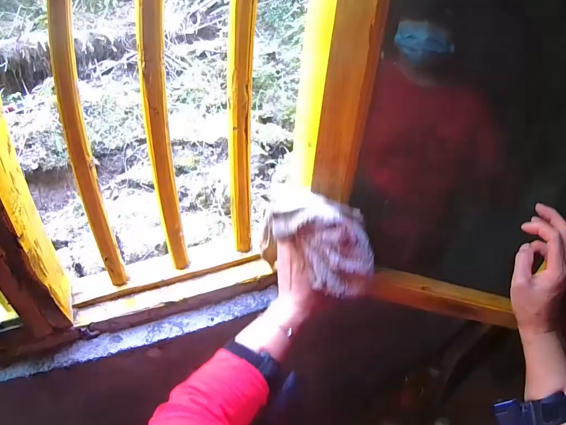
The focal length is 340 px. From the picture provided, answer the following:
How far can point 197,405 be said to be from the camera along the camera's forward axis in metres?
0.29

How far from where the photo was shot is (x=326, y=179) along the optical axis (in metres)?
0.41

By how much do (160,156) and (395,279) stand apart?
37.8 cm

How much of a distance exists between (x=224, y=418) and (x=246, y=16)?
43.2cm

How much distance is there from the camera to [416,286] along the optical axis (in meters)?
0.48

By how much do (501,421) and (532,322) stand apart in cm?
11.5

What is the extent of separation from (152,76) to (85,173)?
14.2 centimetres

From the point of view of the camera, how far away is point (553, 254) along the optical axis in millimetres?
257

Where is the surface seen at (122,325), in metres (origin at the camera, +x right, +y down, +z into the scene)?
(-0.252, 0.166, 0.465)

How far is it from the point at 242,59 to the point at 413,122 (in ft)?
1.33

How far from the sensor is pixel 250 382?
1.090 ft

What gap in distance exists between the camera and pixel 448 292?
462mm

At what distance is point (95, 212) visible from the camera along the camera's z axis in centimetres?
40.1

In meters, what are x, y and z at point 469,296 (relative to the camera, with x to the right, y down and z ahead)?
(0.281, 0.125, 0.450)

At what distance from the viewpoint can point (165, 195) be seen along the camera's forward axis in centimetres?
44.2

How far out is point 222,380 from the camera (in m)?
0.32

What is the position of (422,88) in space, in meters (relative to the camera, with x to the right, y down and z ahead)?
(0.279, -0.263, 0.632)

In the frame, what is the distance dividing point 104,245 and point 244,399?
284mm
